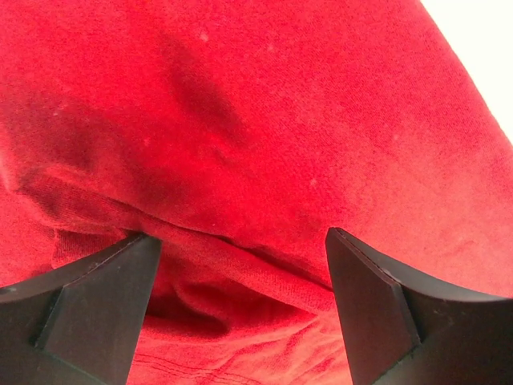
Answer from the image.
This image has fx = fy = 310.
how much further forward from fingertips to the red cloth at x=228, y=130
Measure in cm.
2.4
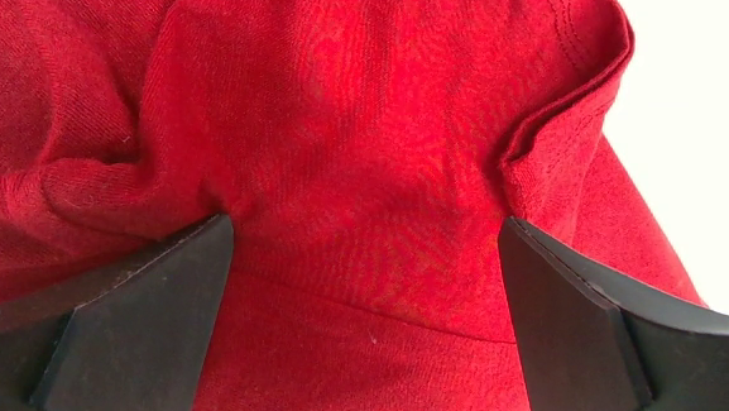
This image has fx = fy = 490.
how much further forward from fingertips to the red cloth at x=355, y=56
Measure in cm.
3.2
